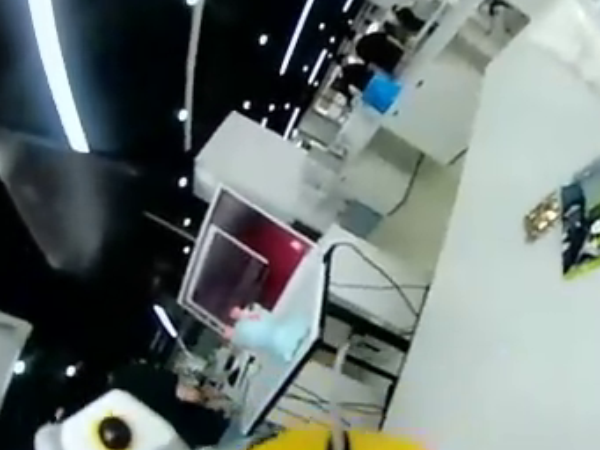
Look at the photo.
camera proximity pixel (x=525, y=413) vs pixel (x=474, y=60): pixel (x=525, y=413)
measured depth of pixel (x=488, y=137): 0.716 m
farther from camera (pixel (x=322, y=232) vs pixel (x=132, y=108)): pixel (x=322, y=232)
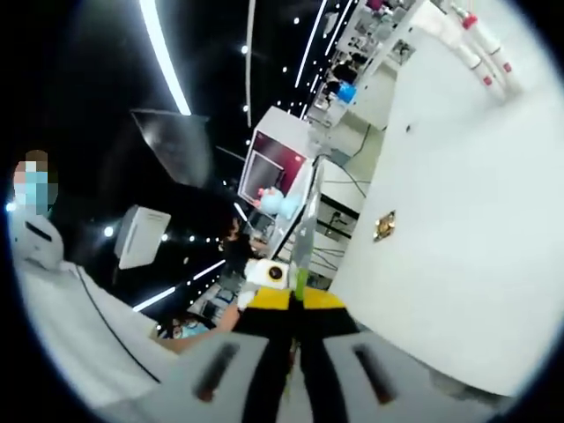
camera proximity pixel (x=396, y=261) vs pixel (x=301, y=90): pixel (x=396, y=261)
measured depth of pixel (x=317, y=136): 4.016 m
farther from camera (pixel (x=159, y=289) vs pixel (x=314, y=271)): pixel (x=159, y=289)
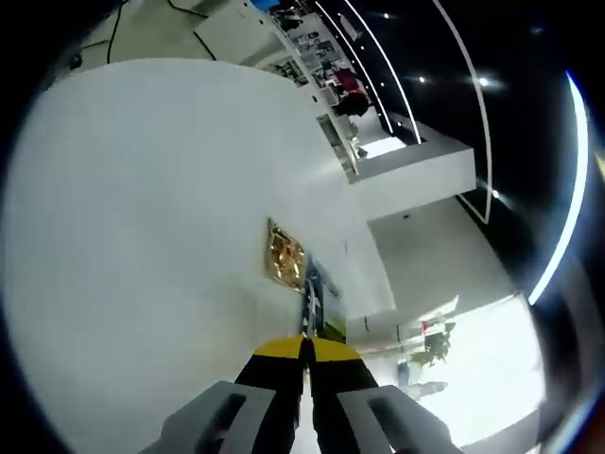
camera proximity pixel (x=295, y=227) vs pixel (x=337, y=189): pixel (x=295, y=227)
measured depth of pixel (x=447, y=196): 2.347 m
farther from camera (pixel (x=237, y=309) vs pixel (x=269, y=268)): pixel (x=269, y=268)
